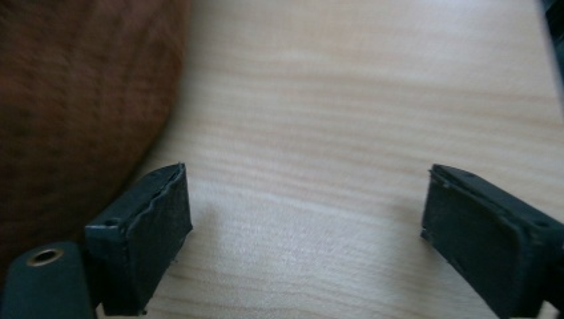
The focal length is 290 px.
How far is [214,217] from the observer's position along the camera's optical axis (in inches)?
5.33

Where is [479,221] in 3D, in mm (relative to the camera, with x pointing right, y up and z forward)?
(49, -15, 71)

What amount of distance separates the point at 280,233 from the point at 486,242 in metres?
0.081

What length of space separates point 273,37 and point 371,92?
0.073 meters

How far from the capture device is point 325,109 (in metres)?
0.160

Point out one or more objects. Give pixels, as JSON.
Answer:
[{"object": "brim", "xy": [80, 100]}]

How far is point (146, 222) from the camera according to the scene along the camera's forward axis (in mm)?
69

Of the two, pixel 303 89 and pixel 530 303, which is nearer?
pixel 530 303

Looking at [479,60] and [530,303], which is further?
[479,60]

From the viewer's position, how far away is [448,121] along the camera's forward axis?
6.02 inches

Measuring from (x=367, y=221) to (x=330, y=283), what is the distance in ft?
0.106

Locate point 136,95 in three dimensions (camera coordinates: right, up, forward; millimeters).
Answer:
(-63, 28, 124)

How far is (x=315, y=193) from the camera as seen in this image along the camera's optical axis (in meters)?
0.140

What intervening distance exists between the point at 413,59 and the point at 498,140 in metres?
0.066

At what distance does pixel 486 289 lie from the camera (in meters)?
0.071

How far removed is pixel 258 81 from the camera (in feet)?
0.561

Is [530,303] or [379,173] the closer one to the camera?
[530,303]

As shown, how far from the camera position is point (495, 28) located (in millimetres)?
184
